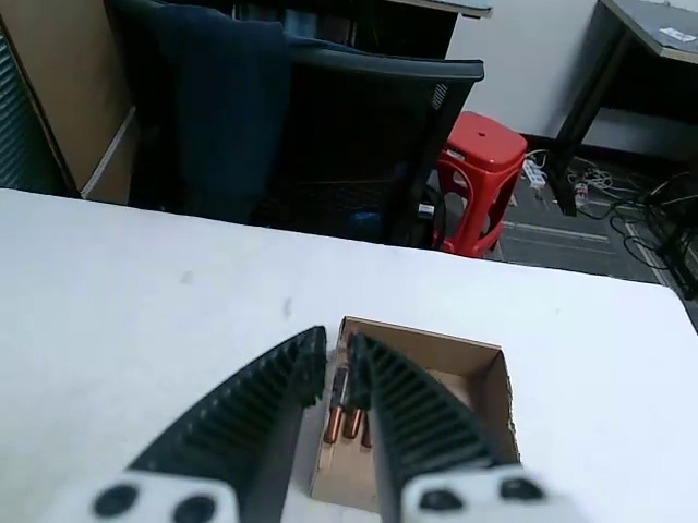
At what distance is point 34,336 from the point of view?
440 mm

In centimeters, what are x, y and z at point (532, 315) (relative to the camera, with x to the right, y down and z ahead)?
(19.8, 6.1, 56.2)

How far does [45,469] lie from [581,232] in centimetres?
200.8

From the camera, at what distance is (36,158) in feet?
3.925

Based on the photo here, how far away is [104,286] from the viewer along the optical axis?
1.614ft

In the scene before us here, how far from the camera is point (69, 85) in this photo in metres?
1.317

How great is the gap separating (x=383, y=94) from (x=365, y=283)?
0.289m

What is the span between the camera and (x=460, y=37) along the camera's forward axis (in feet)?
6.572

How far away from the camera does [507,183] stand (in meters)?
1.729

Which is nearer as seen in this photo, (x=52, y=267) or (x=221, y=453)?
(x=221, y=453)

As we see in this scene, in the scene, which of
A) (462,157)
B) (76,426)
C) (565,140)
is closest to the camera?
(76,426)

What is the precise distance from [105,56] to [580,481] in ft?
5.429

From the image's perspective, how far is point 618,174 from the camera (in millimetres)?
2395

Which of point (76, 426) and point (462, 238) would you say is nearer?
point (76, 426)

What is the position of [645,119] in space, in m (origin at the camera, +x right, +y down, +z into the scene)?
(1.335, -0.666, 2.306)

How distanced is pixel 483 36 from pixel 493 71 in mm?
163

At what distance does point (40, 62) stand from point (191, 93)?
904 mm

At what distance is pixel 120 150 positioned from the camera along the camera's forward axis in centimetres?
165.1

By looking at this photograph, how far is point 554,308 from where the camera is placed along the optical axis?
0.576 meters

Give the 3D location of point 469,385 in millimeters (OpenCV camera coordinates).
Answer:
(107, 120, 477)

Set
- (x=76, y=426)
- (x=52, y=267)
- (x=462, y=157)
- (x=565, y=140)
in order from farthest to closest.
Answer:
1. (x=565, y=140)
2. (x=462, y=157)
3. (x=52, y=267)
4. (x=76, y=426)

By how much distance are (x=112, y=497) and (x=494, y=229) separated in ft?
5.639

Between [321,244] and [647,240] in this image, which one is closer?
[321,244]
